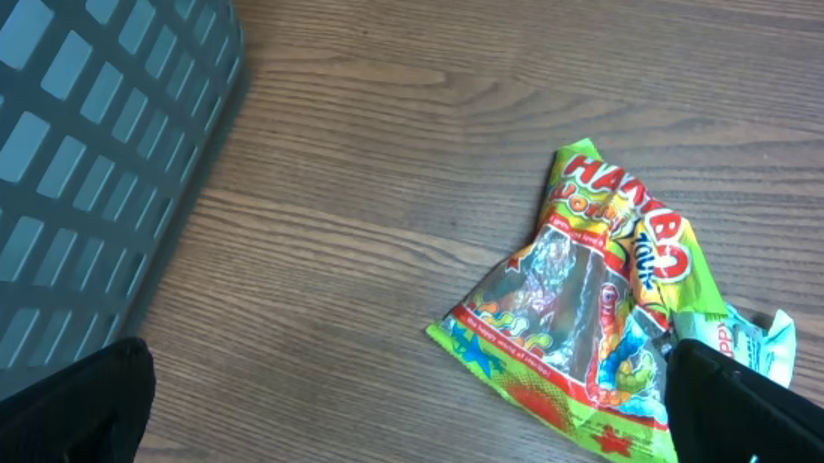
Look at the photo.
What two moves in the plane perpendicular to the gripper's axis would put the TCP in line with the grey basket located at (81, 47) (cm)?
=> Shift 13 centimeters left and 4 centimeters up.
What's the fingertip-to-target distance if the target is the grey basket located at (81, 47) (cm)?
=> I estimate 19 centimeters.
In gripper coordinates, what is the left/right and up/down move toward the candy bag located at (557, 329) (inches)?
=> Move the gripper 3 inches right and 4 inches down.
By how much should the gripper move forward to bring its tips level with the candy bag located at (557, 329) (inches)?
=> 5 inches forward.
